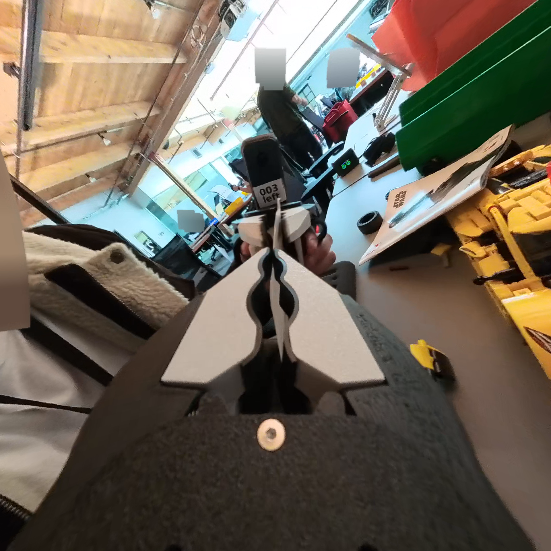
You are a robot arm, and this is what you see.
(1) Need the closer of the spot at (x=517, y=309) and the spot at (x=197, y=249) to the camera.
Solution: The spot at (x=517, y=309).
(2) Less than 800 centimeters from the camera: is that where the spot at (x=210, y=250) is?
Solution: Yes
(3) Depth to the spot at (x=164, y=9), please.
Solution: 345 centimeters or so.
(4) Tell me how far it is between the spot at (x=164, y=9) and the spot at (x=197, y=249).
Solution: 399 centimeters
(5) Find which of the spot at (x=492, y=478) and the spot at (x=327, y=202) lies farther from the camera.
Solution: Looks like the spot at (x=327, y=202).
